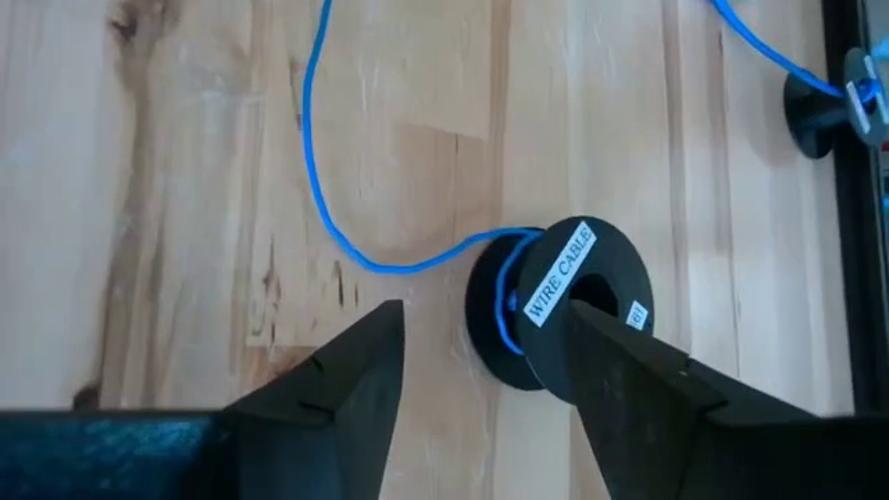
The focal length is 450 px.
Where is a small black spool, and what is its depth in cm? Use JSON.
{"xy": [606, 282], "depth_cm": 15.6}
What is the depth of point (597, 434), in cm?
8.7
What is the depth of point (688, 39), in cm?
25.2
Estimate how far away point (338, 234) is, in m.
0.14
